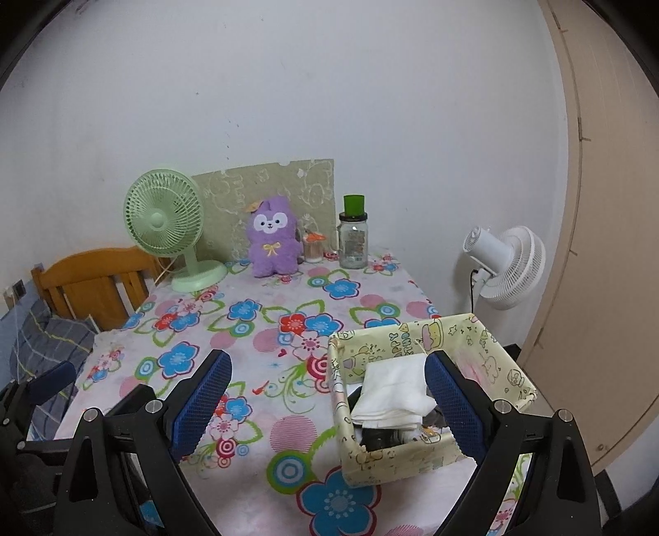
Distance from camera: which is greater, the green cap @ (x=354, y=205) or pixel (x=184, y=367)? green cap @ (x=354, y=205)
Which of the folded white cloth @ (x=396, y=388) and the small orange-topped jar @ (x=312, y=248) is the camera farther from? small orange-topped jar
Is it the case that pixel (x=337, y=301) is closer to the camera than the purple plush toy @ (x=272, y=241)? yep
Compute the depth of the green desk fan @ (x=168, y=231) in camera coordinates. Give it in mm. 482
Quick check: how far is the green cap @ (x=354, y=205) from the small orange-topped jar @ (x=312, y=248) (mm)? 170
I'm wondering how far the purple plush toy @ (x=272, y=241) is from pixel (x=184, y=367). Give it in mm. 375
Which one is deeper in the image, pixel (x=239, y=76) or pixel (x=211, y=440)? pixel (x=239, y=76)
